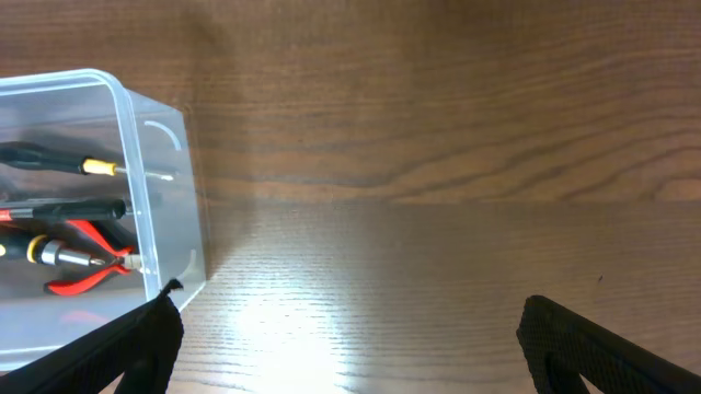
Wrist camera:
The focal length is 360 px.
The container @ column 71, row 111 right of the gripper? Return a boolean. False
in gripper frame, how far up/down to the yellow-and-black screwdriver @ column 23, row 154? 2.5 centimetres down
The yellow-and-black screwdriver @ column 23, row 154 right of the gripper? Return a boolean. False
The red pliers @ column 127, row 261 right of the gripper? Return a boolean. False
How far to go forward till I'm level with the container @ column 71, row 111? 24.4 centimetres
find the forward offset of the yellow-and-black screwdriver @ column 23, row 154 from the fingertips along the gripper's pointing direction 22.2 centimetres
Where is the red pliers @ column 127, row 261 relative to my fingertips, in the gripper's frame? 19.7 centimetres left / 11.3 centimetres down / 18.8 centimetres forward
